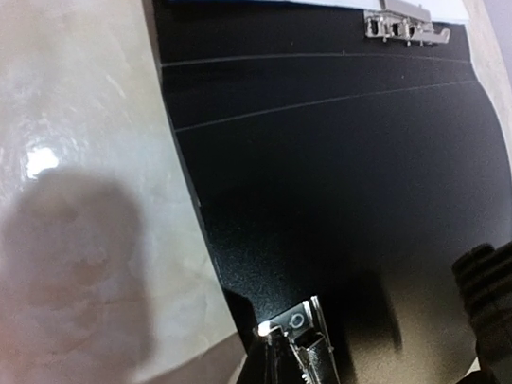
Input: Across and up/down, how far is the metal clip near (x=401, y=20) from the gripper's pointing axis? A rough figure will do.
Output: Right: 3 in; up: 4 in
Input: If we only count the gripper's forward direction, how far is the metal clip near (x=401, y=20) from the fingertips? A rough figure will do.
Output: Around 5 in
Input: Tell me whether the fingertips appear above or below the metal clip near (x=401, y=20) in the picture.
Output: Below
